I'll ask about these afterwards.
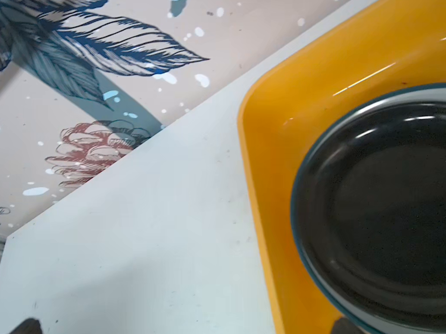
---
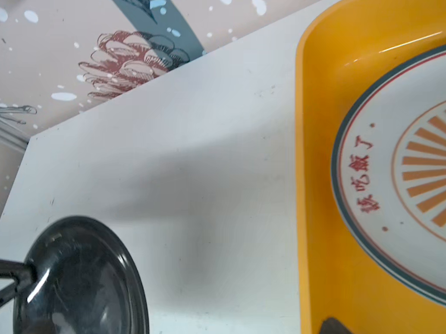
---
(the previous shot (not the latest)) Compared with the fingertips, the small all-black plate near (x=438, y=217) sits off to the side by 17.3 cm right.
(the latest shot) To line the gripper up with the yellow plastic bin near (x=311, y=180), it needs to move 10.9 cm right.
